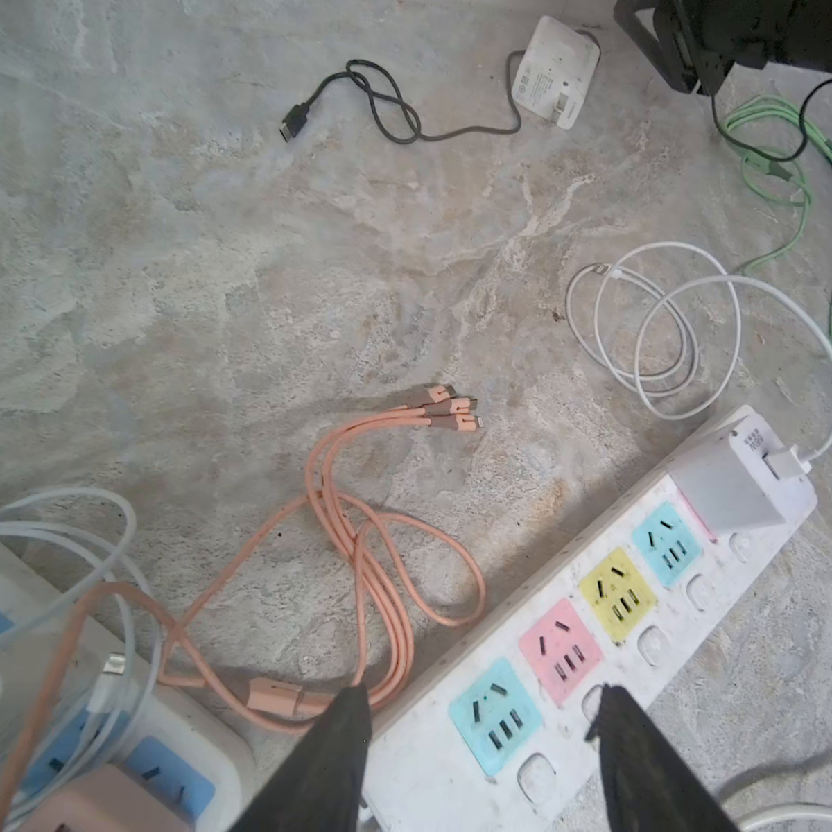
Q1. Quick one: in the image, is the power strip at (481, 755) down or up from the plug at (296, 116)?
A1. Down.

Q2. After the gripper moves 20 cm in its pointing direction, are the fingertips beyond the point level with the power strip at (481, 755)? Yes or no?
A2. Yes.

Q3. gripper close to the plug at (296, 116): should it move right or left to line up?
A3. Left.

Q4. From the viewpoint of the camera, is the plug at (296, 116) to the right or left of the power strip at (481, 755)?
A4. Left.

Q5. With respect to the power strip at (481, 755), where is the plug at (296, 116) in depth from the camera: closer or farther?
A5. Farther.

